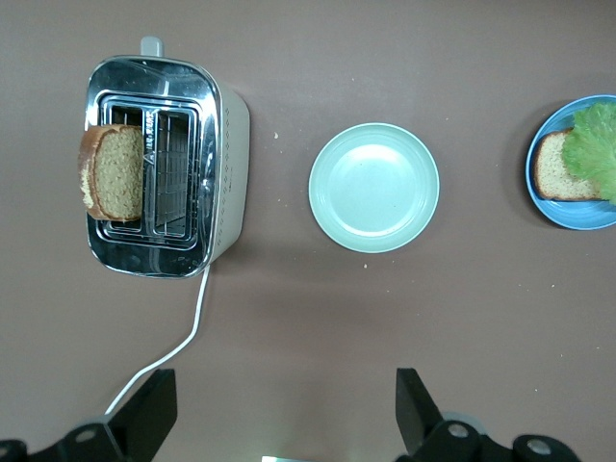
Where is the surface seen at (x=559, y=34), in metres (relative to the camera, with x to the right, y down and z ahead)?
(0.363, -0.294, 0.541)

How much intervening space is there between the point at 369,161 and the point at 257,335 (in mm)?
350

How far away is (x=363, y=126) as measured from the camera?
550 mm

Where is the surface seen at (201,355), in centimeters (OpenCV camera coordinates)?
(-19.5, 21.4, 66.1)

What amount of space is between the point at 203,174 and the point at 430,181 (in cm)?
34.0

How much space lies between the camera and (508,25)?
54.1 cm

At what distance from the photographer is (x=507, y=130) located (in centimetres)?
56.9

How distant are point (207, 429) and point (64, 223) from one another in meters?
0.447

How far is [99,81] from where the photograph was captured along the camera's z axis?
0.401 m

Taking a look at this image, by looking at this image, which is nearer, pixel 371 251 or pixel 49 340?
pixel 371 251

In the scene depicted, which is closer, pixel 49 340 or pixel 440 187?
pixel 440 187

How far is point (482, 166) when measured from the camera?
1.906 ft

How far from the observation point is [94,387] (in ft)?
2.235

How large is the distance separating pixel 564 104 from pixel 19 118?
85.1 cm

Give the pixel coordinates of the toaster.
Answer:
[226,164]

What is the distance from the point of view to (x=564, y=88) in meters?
0.555

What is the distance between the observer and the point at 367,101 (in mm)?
568

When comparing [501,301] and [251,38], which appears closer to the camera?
[251,38]
